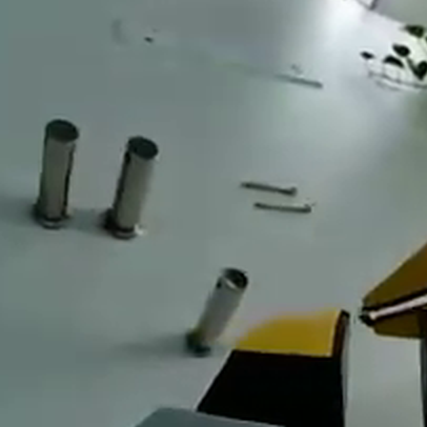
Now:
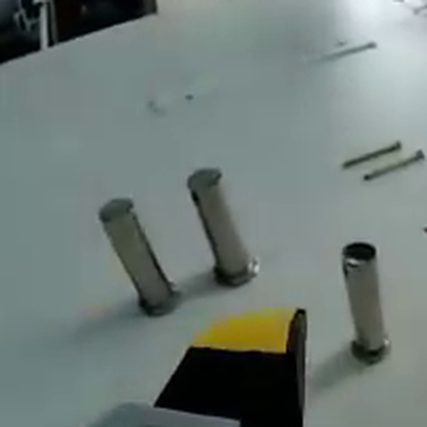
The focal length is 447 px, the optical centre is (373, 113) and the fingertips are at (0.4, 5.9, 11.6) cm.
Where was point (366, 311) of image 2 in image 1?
[214, 320]
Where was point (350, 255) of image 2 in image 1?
[229, 278]
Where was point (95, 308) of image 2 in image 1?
out of view
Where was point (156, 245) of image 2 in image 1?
[73, 171]
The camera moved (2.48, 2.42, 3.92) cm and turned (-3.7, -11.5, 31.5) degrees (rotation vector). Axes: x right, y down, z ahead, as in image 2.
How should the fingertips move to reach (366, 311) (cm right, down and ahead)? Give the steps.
Same point in image 1: (214, 320)
Lens distortion: significant, but it mostly cancels in the depth
With the camera's turn undone = (214, 320) rotated by (3.7, 11.5, -31.5) degrees = (423, 309)
Disparity in x = 423 - 366 = 57 px
Pixels from centre = 423 - 373 = 50 px
Depth = (focal length * move right - pixels from centre * move ahead) / disparity = (447 * 2.48 - 50 * 3.92) / 57 = (1108.56 - 196) / 57 = 912.56 / 57 = 16.0 cm
Right of the camera ≈ -0.3 cm
Down from the camera ≈ 7.6 cm
From the fingertips = (right, down, depth) - fingertips = (-0.3, 7.6, 16.0) - (0.4, 5.9, 11.6) = (-0.7, 1.7, 4.4) cm
Would the fingertips close on that exact spot? no
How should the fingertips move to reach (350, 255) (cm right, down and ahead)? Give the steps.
Same point in image 1: (229, 278)
Lens distortion: significant, but it mostly cancels in the depth
With the camera's turn undone = (229, 278) rotated by (3.7, 11.5, -31.5) degrees = (414, 269)
Disparity in x = 414 - 350 = 64 px
Pixels from centre = 414 - 373 = 41 px
Depth = (focal length * move right - pixels from centre * move ahead) / disparity = (447 * 2.48 - 41 * 3.92) / 64 = (1108.56 - 160.72) / 64 = 947.84 / 64 = 14.8 cm
Right of the camera ≈ -0.8 cm
Down from the camera ≈ 4.9 cm
From the fingertips = (right, down, depth) - fingertips = (-0.8, 4.9, 14.8) - (0.4, 5.9, 11.6) = (-1.2, -1.0, 3.2) cm
Would the fingertips close on that exact spot? no
